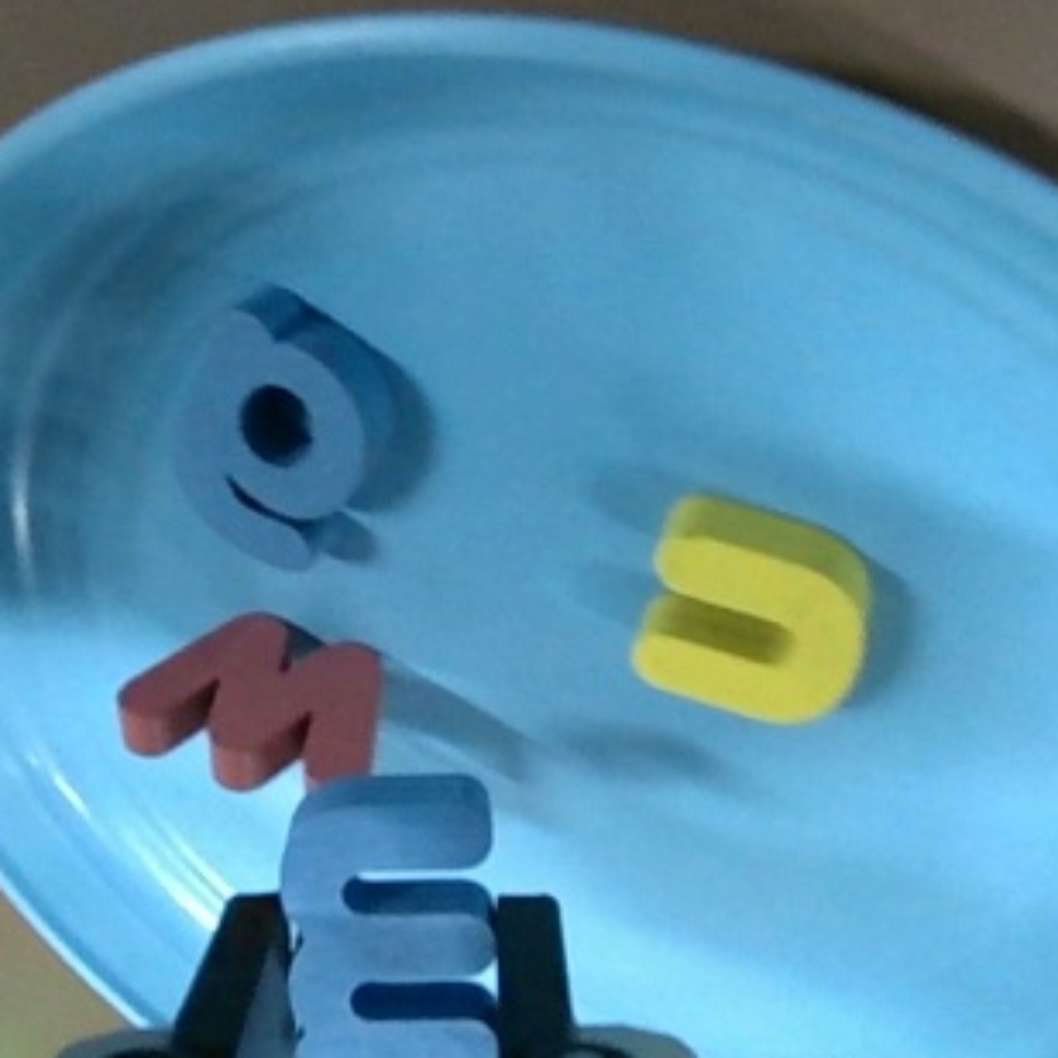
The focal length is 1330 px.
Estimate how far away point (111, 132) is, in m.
0.125
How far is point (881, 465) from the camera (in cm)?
13.6
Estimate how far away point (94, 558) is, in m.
0.185
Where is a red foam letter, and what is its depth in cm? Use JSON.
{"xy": [269, 709], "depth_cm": 16.8}
